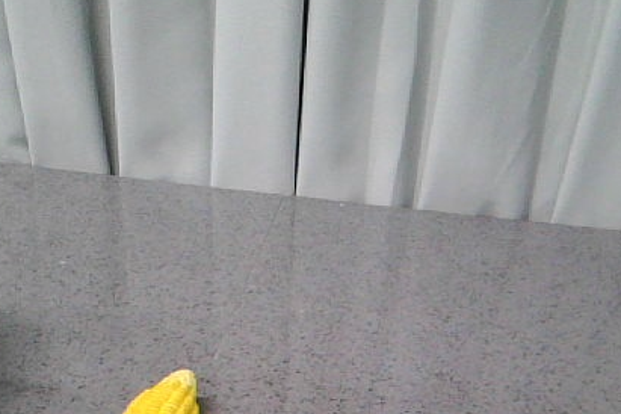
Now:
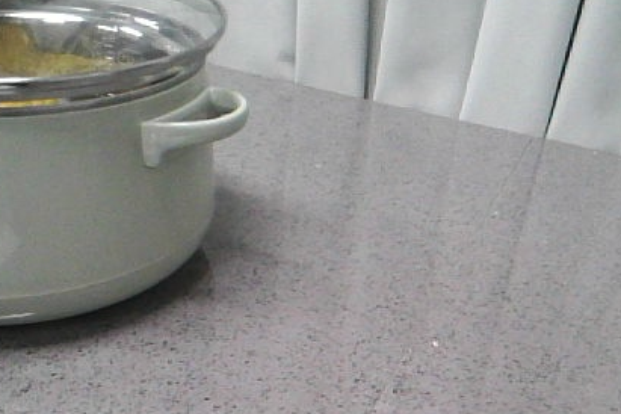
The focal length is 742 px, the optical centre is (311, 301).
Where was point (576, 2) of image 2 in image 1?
[296, 66]
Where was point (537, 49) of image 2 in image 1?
[269, 113]
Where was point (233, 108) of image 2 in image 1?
out of view
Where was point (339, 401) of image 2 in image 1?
out of view
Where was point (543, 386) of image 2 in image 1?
out of view
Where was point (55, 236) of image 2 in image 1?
out of view
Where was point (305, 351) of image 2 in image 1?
out of view
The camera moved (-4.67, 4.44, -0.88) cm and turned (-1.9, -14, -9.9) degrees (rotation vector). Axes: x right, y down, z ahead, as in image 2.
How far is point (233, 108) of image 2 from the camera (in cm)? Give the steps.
Match in image 1: out of view, so can't triangulate
Depth ≈ 42.8 cm
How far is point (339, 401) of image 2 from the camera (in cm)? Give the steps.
Match in image 1: out of view, so can't triangulate
Depth ≈ 40.2 cm
